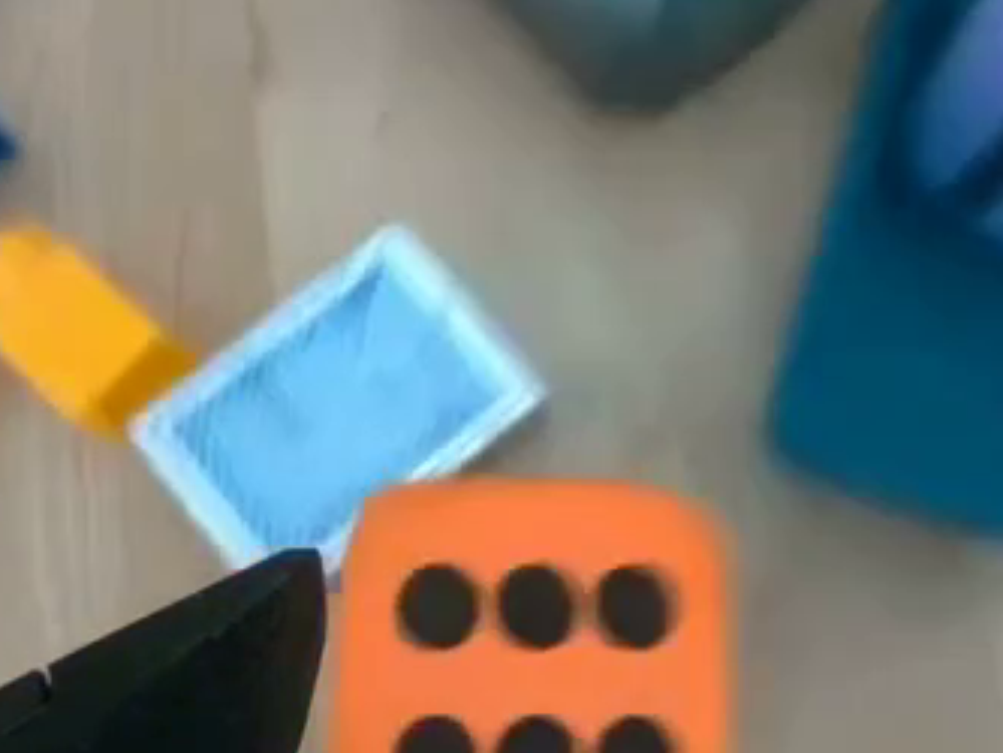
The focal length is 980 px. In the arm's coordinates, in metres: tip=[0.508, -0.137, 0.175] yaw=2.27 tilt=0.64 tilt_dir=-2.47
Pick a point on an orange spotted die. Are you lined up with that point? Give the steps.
Orange spotted die: pixel (531, 640)
Going straight down, the gripper lands at: (627, 634)
Gap right in the image ≈ -0.018 m
Gap up in the image ≈ -0.002 m
Image right, in the arm's axes = (cos(yaw), sin(yaw)) = (cos(2.27), sin(2.27)) = (-0.644, 0.765)
Image up, in the arm's axes = (-sin(yaw), cos(yaw)) = (-0.765, -0.644)
Move = gap right · image right + gap up · image up = -0.018 · (-0.644, 0.765) + (-0.002) · (-0.765, -0.644) = (0.013, -0.012) m
Goal = tip + move = (0.508, -0.137) + (0.013, -0.012) = (0.521, -0.149) m
Distance to move = √(0.013² + (-0.012)²) = 0.018 m
Lined up (within 0.02 m)? 0.018 < 0.02, so yes
